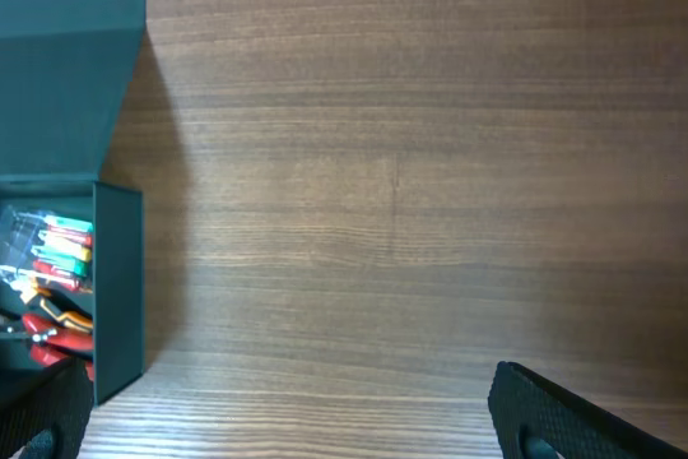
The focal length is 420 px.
<question>Required end-effector translation to the lid? In millimetres, please.</question>
<answer>247mm to the left, 7mm up, 294mm forward</answer>
